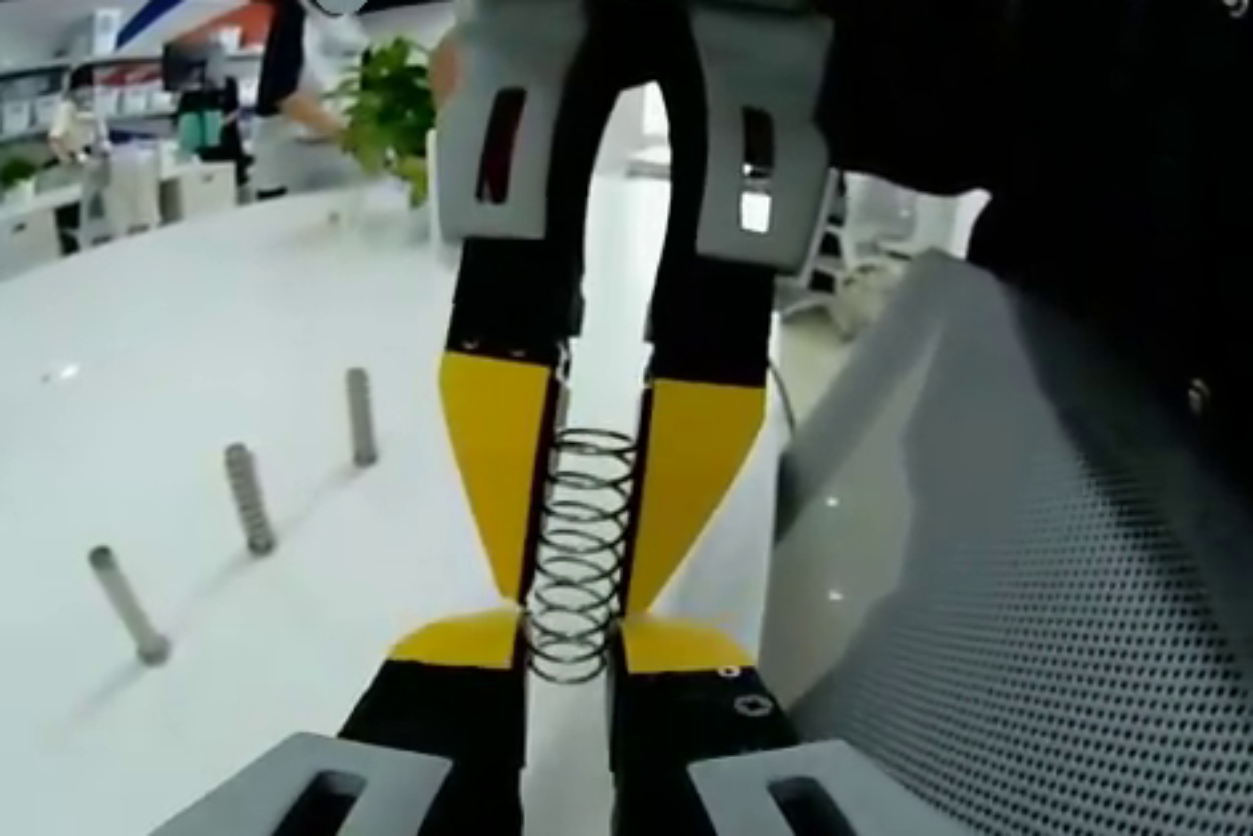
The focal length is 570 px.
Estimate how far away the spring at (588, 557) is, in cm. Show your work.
Actual span ~ 1.6 cm
Edge pixels: (537, 550), (622, 562)
Span in pixels = sqrt((622 - 537)**2 + (562 - 550)**2) = 86 px
Distance from the camera = focal length * actual span / span in pixels = 570 * 1.6 / 86 = 10.6 cm
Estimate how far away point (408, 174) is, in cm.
78.2
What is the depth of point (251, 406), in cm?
35.4
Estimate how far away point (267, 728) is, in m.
0.15
